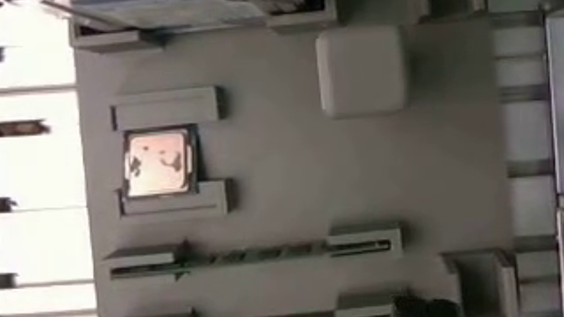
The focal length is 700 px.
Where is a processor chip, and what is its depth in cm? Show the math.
Position in the image: (157, 157)
Opposite edges: (126, 162), (194, 162)
Span in the image = 194 − 126 = 68 px
Physical span ≈ 3.5 cm
Depth = focal length × physical span ÷ span in the image = 700 × 3.5 ÷ 68 = 36.0 cm
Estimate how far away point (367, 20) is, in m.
0.364
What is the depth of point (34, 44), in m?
0.369
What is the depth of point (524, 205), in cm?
36.8
